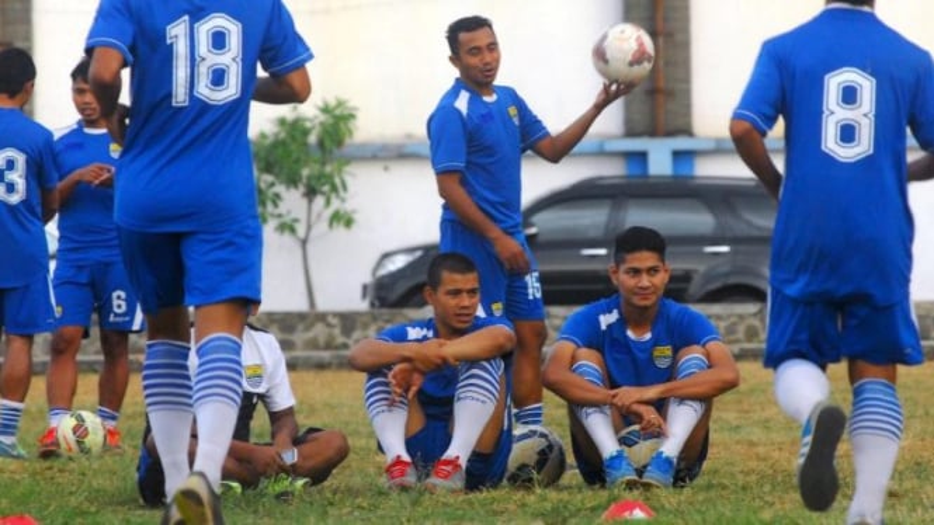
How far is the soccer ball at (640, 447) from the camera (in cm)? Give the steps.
Opposite edges: (620, 432), (652, 455)
True span ≈ 16.5 cm
Span in pixels = √((652 − 620)² + (455 − 432)²) = 39 px
Focal length ≈ 4370 px
Depth = focal length × true span / span in pixels = 4370 × 16.5 / 39 = 1848.8 cm
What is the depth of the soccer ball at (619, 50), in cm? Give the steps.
Opposite edges: (592, 53), (655, 53)
True span ≈ 30.6 cm
Span in pixels = 655 − 592 = 63 px
Depth = focal length × true span / span in pixels = 4370 × 30.6 / 63 = 2122.6 cm
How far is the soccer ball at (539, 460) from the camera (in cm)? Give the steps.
Opposite edges: (508, 461), (567, 461)
True span ≈ 24.8 cm
Span in pixels = 567 − 508 = 59 px
Depth = focal length × true span / span in pixels = 4370 × 24.8 / 59 = 1836.9 cm
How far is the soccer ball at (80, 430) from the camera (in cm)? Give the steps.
Opposite edges: (56, 432), (105, 432)
True span ≈ 25.0 cm
Span in pixels = 105 − 56 = 49 px
Depth = focal length × true span / span in pixels = 4370 × 25.0 / 49 = 2229.6 cm
